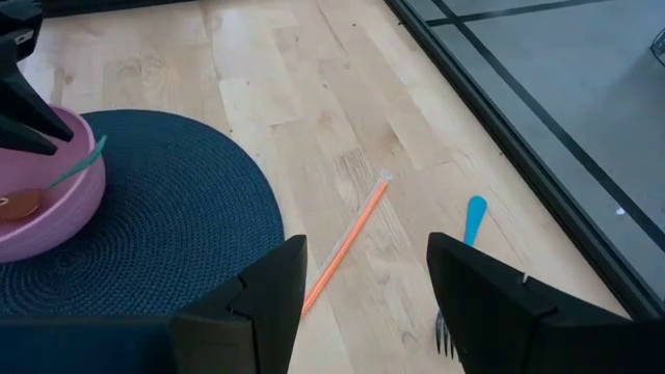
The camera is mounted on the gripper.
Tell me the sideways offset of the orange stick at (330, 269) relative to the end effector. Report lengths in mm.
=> left 14 millimeters
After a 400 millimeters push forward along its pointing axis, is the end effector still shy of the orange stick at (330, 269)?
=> no
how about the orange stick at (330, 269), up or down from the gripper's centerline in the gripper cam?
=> down
